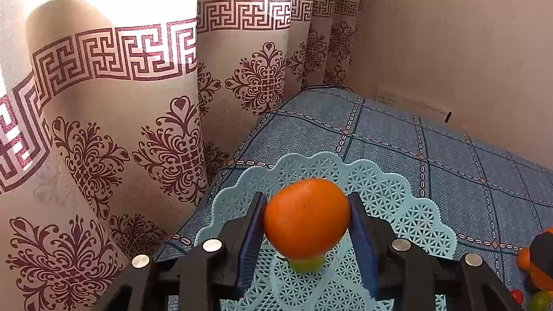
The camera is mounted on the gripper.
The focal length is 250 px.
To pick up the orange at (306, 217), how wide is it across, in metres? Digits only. 0.039
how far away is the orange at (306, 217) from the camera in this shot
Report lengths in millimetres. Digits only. 99
